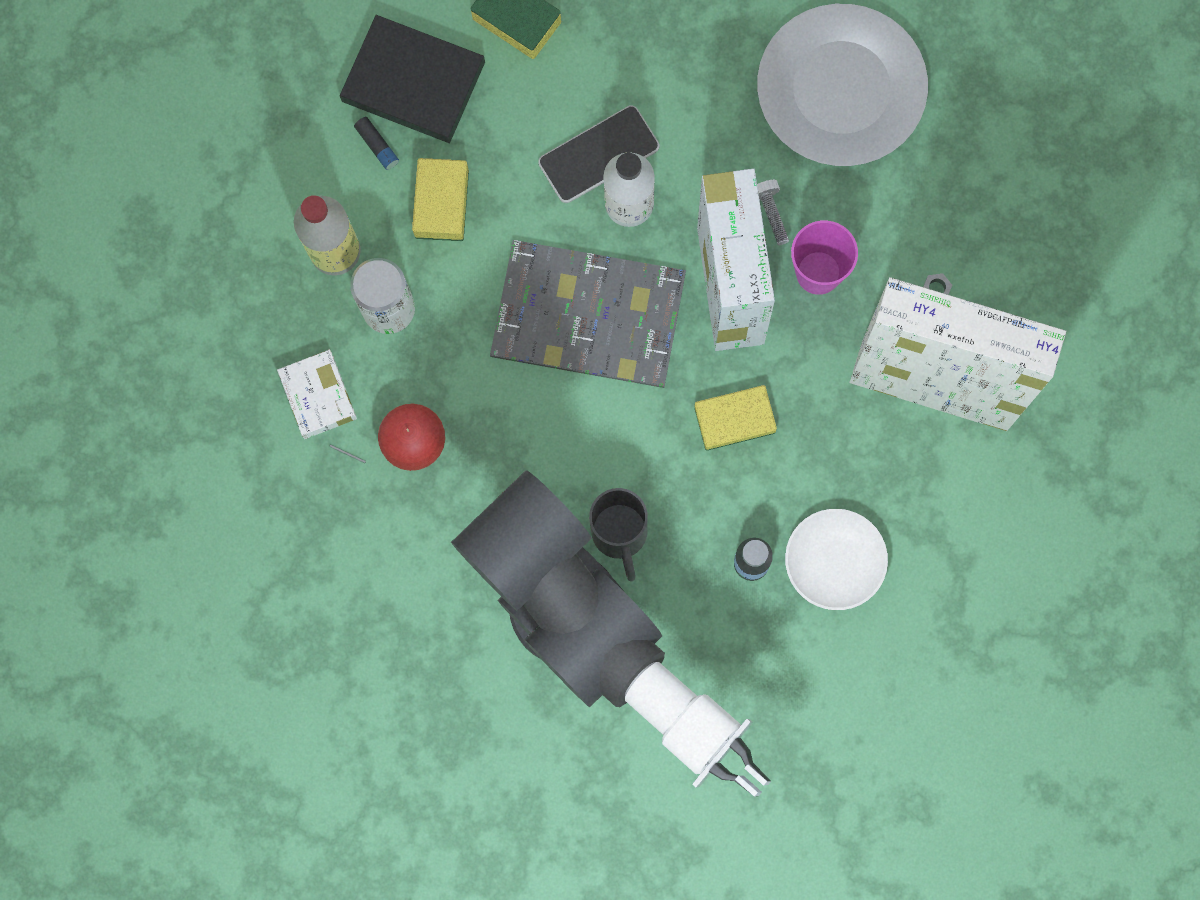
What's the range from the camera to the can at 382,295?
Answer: ~2.63 m
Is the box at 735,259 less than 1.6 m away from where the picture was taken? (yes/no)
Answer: no
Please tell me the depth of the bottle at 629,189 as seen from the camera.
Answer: ~2.64 m
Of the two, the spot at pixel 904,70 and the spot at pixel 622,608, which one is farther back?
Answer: the spot at pixel 904,70
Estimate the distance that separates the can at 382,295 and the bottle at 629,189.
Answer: ~0.32 m
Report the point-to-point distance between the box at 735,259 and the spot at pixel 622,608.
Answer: ~0.44 m
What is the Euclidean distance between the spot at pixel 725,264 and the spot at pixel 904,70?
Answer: ~0.44 m
